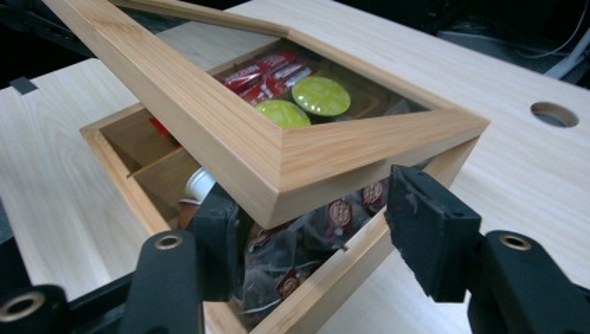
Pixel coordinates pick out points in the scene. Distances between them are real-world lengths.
Query: Measure the straight-line distance from pixel (248, 93) to pixel (391, 221).
Result: They're about 8.2 inches apart.
Query: What is the distance between pixel (416, 199) and pixel (516, 196), measured point to point?
Result: It comes to 10.9 inches.
Query: Is the separation between pixel (391, 221) and the camera under 7 inches? Reply YES or NO.
Result: YES
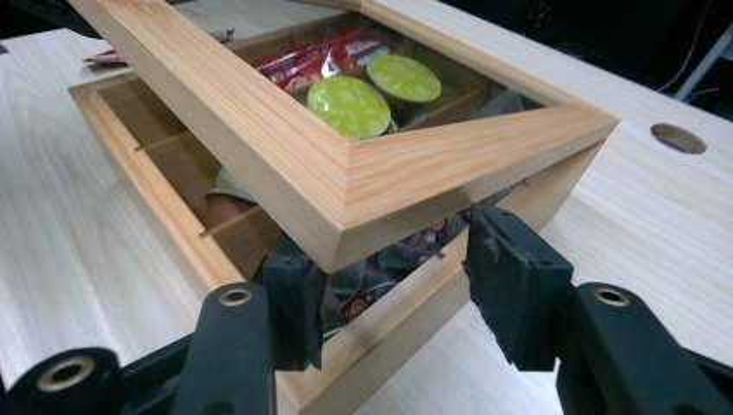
Query: Measure the straight-line distance from pixel (211, 197) to pixel (517, 204).
Result: They're about 6.1 inches apart.
Query: What is the distance between pixel (249, 377) and pixel (676, 196), measured point to point?
Result: It comes to 15.0 inches.
Query: Is the separation between pixel (242, 19) and the camera under 10 inches? Reply YES or NO.
Result: NO
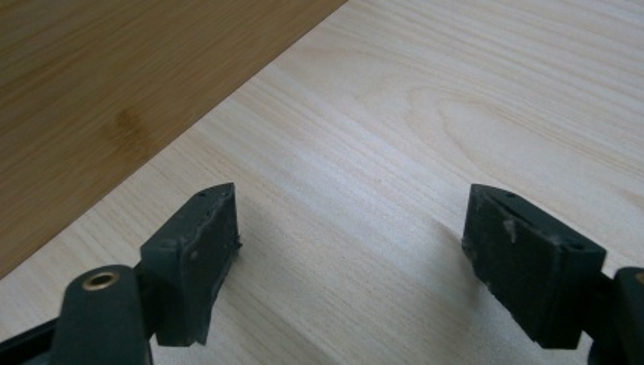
Query: Measure the straight-line distance from pixel (158, 247) to pixel (34, 22).
Result: They're about 2.4 inches apart.
Query: What is the distance between pixel (37, 207) and pixel (234, 210), measured point to point?
Result: It comes to 2.4 inches.
Query: Is the separation between pixel (541, 28) and the camera under 3 inches? Reply YES or NO.
Result: NO
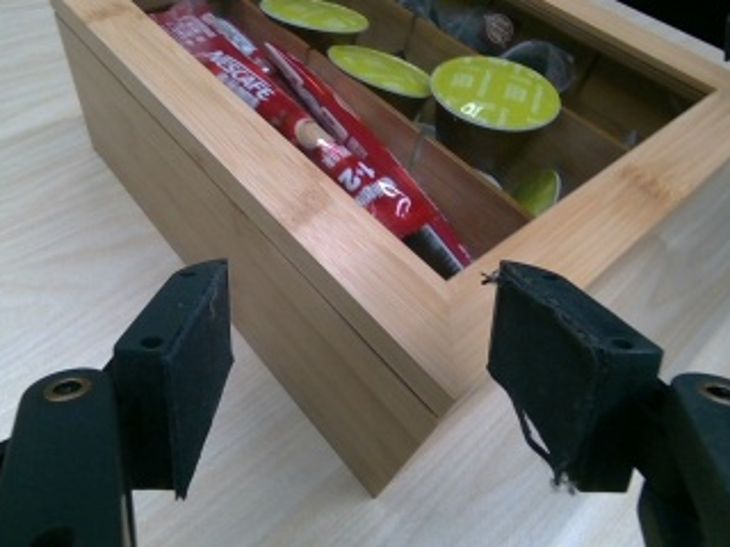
Query: Measure the straight-line distance from pixel (377, 242) to pixel (370, 420).
Result: They're about 2.1 inches apart.
Query: What is the distance between pixel (201, 117) and pixel (683, 443), measured point to point?
Result: It comes to 5.9 inches.
Query: Is the separation between pixel (687, 210) and the camera under 7 inches? Reply YES or NO.
Result: NO
